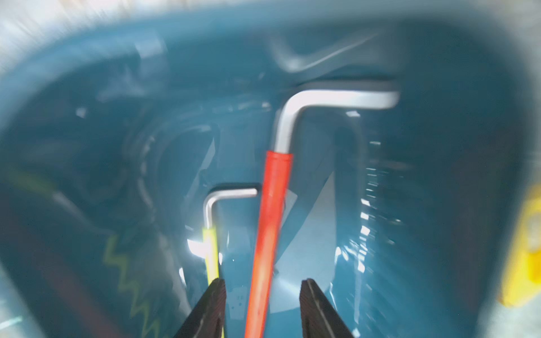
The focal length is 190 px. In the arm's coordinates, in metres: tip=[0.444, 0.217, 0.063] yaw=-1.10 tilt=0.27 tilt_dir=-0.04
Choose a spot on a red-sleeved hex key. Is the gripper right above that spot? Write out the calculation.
Red-sleeved hex key: pixel (271, 223)
Spot straight below the gripper: (260, 253)
Gap right in the picture ≈ 0.006 m
Gap up in the picture ≈ 0.019 m
Picture right, in the arm's axes = (cos(yaw), sin(yaw)) = (cos(-1.10), sin(-1.10)) = (0.454, -0.891)
Picture up, in the arm's axes = (-sin(yaw), cos(yaw)) = (0.891, 0.454)
Move = gap right × picture right + gap up × picture up = 0.006 × (0.454, -0.891) + 0.019 × (0.891, 0.454) = (0.020, 0.003) m
New position = tip + move = (0.444, 0.217) + (0.020, 0.003) = (0.464, 0.220) m
Distance to move = √(0.020² + 0.003²) = 0.02022 m
Lined up (within 0.02 m)? 0.02022 ≥ 0.02, so no
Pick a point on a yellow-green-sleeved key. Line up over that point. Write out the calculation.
Yellow-green-sleeved key: pixel (212, 248)
Spot straight below the gripper: (260, 253)
Gap right in the picture ≈ -0.030 m
Gap up in the picture ≈ 0.000 m
Picture right, in the arm's axes = (cos(yaw), sin(yaw)) = (cos(-1.10), sin(-1.10)) = (0.454, -0.891)
Picture up, in the arm's axes = (-sin(yaw), cos(yaw)) = (0.891, 0.454)
Move = gap right × picture right + gap up × picture up = -0.030 × (0.454, -0.891) + 0.000 × (0.891, 0.454) = (-0.014, 0.027) m
New position = tip + move = (0.444, 0.217) + (-0.014, 0.027) = (0.430, 0.244) m
Distance to move = √((-0.014)² + 0.027²) = 0.030 m
Lined up before moving (within 0.02 m)? 0.030 ≥ 0.02, so no
